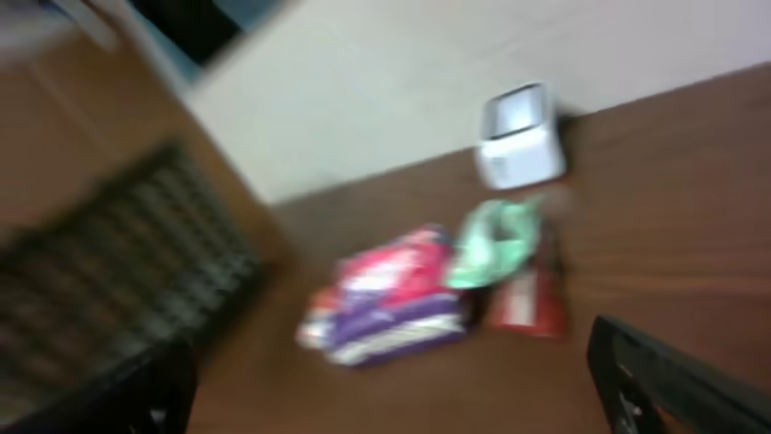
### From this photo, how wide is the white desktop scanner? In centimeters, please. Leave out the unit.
9.0

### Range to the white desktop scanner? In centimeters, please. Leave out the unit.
46.5

